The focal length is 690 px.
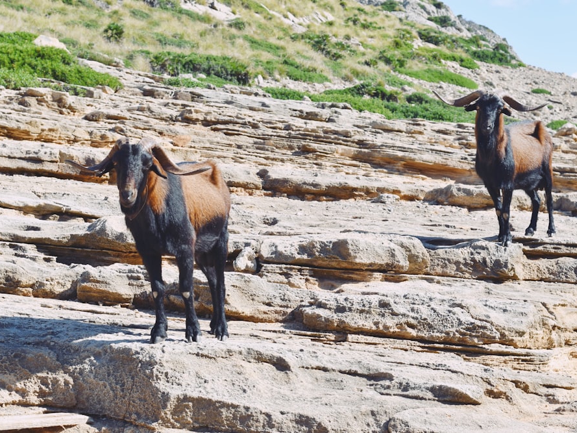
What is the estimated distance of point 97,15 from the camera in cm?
3372

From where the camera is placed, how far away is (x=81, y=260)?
909 cm

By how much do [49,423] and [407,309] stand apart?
12.6 feet

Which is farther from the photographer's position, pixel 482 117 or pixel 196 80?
pixel 196 80

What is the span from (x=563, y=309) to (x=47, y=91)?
1188cm

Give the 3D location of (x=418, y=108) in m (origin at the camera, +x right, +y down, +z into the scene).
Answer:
(4.77, -3.94, 25.41)

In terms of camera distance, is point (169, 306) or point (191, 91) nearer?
point (169, 306)

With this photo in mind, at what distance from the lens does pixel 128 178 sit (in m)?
6.04

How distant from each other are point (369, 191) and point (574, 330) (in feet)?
19.3

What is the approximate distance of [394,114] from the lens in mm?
23817

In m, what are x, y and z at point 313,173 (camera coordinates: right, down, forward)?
(0.52, -0.89, 14.16)

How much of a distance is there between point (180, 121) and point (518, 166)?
27.0 feet

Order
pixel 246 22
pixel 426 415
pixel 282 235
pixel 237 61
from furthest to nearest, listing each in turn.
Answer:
pixel 246 22 > pixel 237 61 > pixel 282 235 > pixel 426 415

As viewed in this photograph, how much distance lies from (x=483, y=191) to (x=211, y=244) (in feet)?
23.4

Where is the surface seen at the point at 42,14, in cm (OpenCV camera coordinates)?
(-1106, -908, 3097)

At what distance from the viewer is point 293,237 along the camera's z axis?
9401 millimetres

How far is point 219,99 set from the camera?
1816 centimetres

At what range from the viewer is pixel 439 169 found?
15.3 metres

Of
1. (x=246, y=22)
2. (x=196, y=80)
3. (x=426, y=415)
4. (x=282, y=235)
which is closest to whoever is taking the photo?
(x=426, y=415)

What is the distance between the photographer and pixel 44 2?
33021 mm

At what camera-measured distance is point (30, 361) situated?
6.58 m

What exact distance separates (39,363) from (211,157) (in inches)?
328

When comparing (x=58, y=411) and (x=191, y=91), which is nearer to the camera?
(x=58, y=411)
